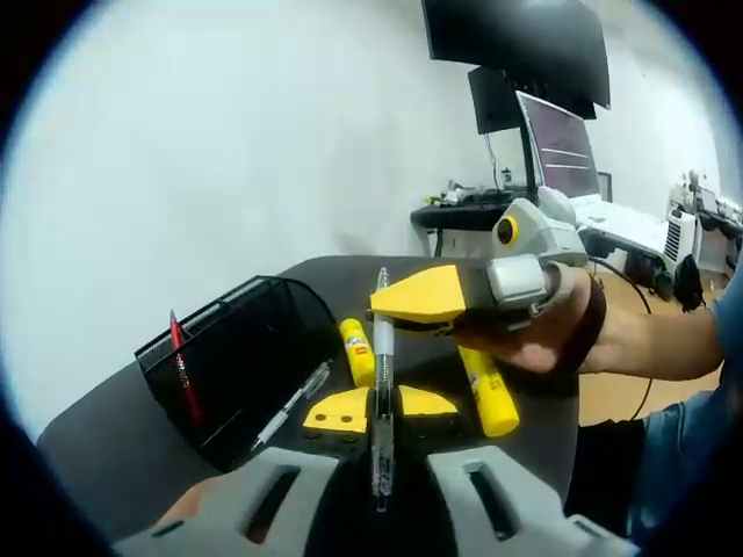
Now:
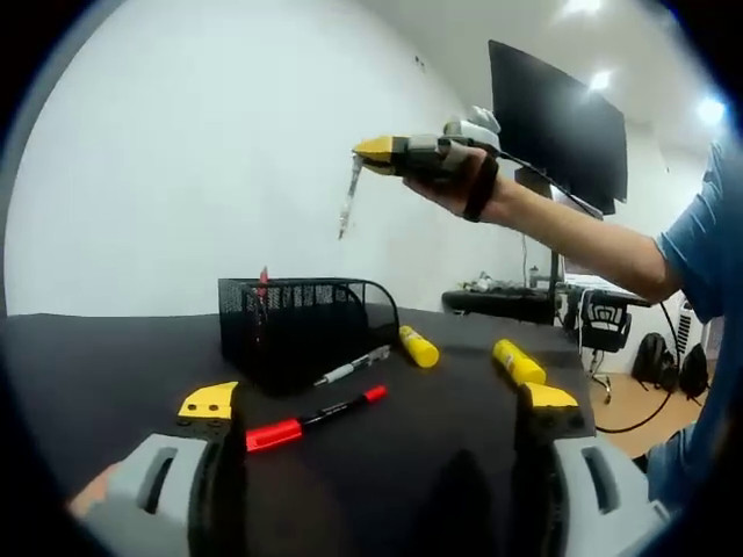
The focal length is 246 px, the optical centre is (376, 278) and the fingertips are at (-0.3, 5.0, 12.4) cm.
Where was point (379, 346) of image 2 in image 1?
[315, 368]
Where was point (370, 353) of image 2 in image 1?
[306, 383]
